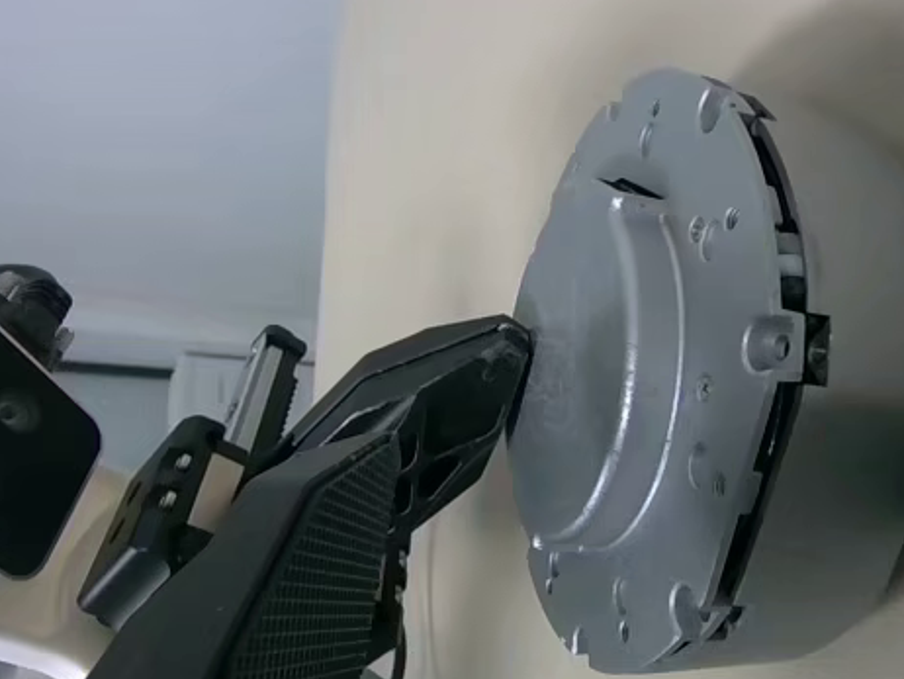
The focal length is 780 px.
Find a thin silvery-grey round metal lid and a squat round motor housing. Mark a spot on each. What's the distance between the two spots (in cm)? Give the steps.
Thin silvery-grey round metal lid: at (668, 341), depth: about 9.4 cm
Squat round motor housing: at (738, 302), depth: about 8.3 cm
Difference in the image plane: about 0.7 cm
Depth difference = 9.4 - 8.3 = 1.1 cm
Distance = sqrt(difference in the image plane^2 + depth difference^2) = sqrt(0.7^2 + 1.1^2) = 1.3 cm
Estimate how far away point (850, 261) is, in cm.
8.2
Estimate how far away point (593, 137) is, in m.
0.125
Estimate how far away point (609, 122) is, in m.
0.120
